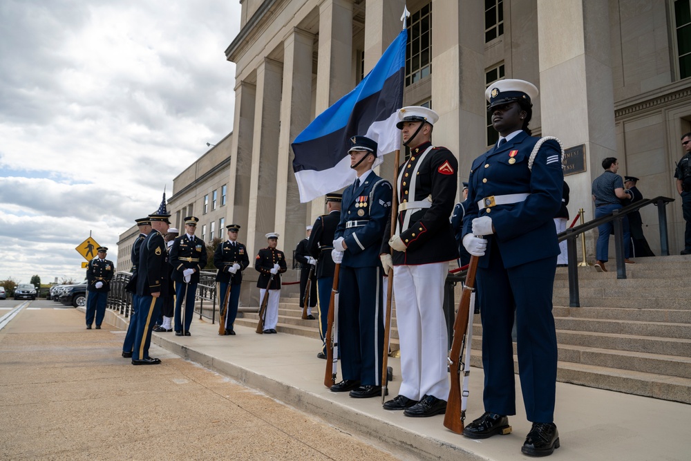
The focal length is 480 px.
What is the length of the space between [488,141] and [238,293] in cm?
876

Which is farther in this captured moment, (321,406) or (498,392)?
(321,406)

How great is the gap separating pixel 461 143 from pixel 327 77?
21.5 feet

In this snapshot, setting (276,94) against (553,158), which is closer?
(553,158)

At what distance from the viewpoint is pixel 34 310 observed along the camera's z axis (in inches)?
889

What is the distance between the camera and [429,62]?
16.7 metres

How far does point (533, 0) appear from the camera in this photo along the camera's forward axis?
44.8ft

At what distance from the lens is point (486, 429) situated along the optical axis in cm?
284

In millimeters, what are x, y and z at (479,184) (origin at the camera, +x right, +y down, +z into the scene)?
(888, -301, 3184)

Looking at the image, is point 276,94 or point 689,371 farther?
point 276,94

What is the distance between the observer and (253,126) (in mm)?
22344

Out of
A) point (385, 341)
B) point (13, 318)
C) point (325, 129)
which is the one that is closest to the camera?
point (385, 341)

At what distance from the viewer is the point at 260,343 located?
315 inches

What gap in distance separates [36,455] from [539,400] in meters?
3.00

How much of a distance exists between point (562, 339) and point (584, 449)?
2.68m

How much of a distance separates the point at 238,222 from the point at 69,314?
7.67 meters

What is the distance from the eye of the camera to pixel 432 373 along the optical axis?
349 cm

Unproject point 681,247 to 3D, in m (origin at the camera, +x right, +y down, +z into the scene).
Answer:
(7.49, 0.37, 10.73)

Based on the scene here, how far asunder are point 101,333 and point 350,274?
9388mm

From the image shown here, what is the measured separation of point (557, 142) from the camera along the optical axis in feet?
9.68

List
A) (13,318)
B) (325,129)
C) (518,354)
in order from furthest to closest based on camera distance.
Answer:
(13,318)
(325,129)
(518,354)

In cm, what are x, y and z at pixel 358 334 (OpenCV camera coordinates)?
(11, 93, 430)

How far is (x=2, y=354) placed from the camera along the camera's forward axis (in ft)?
23.9
